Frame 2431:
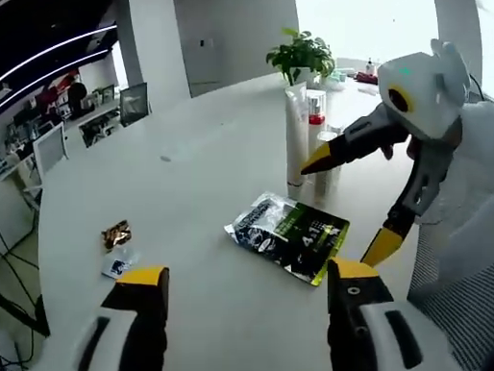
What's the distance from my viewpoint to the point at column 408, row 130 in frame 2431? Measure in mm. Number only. 142
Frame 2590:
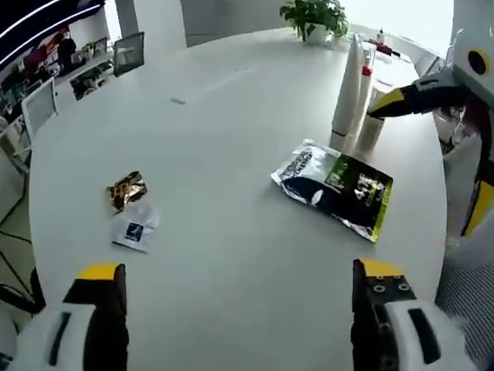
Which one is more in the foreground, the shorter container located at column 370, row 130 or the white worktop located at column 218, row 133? shorter container
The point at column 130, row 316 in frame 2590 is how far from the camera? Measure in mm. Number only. 158
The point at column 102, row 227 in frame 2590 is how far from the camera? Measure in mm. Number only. 228
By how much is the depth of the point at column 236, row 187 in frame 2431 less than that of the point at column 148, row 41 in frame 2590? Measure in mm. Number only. 1586
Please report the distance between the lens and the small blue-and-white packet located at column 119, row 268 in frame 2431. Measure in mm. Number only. 257
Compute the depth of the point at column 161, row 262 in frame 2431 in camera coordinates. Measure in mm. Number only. 270
